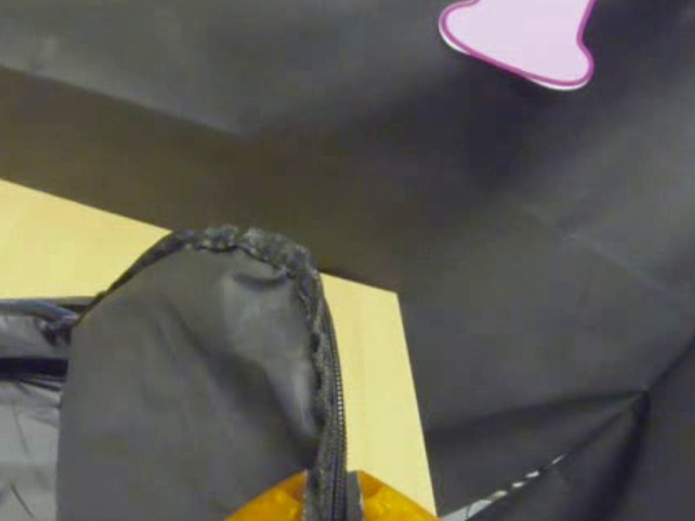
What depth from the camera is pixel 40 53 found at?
52.9 centimetres

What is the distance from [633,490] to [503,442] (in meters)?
0.25

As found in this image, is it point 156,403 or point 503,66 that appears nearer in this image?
point 156,403

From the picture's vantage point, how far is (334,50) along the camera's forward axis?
530mm

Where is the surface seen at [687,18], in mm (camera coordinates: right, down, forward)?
(387, -317, 471)

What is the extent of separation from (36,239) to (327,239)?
14.77 inches

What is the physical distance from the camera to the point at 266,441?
0.15m

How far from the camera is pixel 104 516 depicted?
140 mm

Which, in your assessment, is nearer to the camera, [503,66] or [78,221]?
[503,66]

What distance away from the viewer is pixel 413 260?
2.327 ft

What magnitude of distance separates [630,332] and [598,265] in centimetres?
14.0

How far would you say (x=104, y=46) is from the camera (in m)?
0.53

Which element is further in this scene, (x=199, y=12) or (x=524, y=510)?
(x=524, y=510)

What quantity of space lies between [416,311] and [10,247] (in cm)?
54.7

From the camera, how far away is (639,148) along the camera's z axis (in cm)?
56.7

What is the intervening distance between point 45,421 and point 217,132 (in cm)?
39.7

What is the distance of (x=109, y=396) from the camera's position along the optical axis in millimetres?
167

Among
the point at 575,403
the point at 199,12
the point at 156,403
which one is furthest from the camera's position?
the point at 575,403

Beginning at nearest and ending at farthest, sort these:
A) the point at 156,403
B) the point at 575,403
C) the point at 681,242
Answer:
the point at 156,403
the point at 681,242
the point at 575,403

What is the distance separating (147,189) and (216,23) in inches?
10.22

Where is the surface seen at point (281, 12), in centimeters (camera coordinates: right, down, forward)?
(-6.5, -29.5, 51.0)

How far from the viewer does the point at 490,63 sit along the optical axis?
524mm

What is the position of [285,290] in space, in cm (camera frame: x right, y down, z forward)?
(-2.0, 1.0, 17.1)
